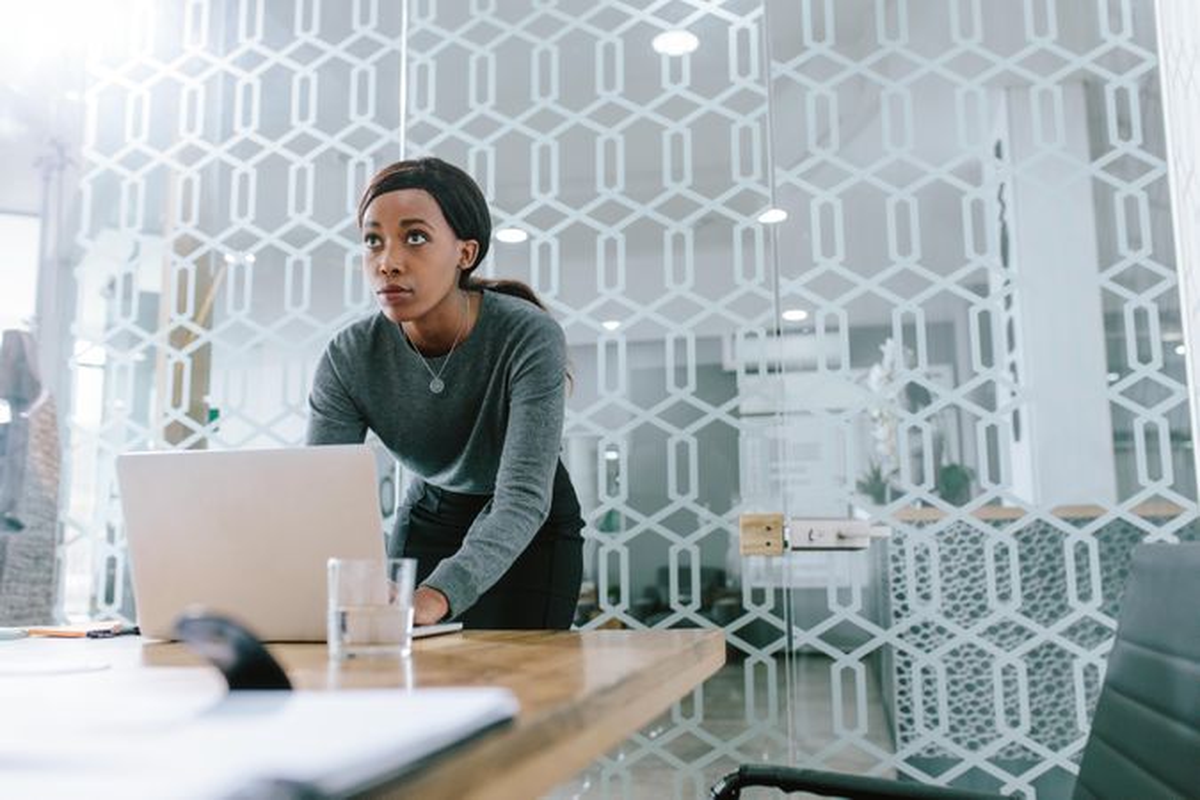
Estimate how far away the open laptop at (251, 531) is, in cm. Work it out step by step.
Opposite edges: (126, 543), (385, 544)
True size: about 28.3 cm
Size in pixels = sqrt((385 - 126)^2 + (544 - 543)^2) = 259 px
Focal length: about 1070 px
Distance from the camera = focal length * true size / size in pixels = 1070 * 28.3 / 259 = 116.9 cm
